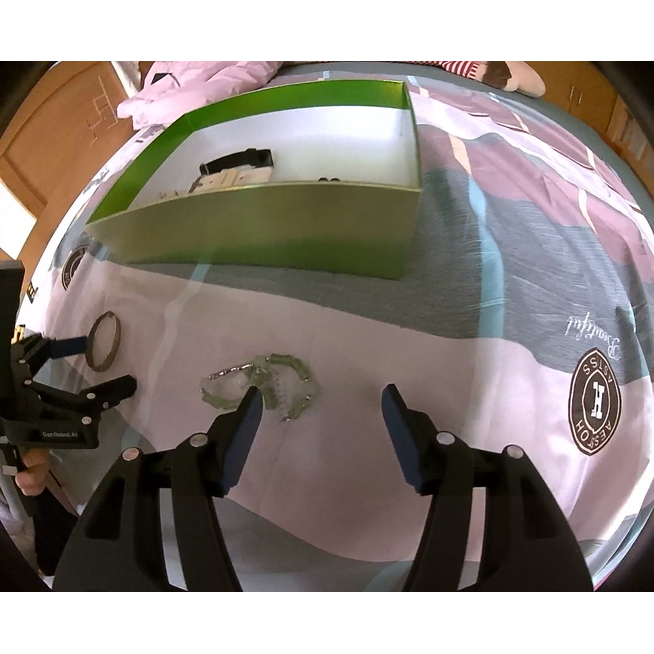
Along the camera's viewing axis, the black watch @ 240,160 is 21 centimetres out.
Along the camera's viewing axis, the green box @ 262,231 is 13 centimetres out.
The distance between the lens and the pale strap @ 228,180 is 13 centimetres.
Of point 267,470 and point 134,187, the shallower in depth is point 267,470.
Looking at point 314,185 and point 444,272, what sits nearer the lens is point 314,185.
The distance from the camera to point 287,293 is 16 centimetres.
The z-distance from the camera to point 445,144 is 19 centimetres.
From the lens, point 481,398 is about 11 centimetres away.
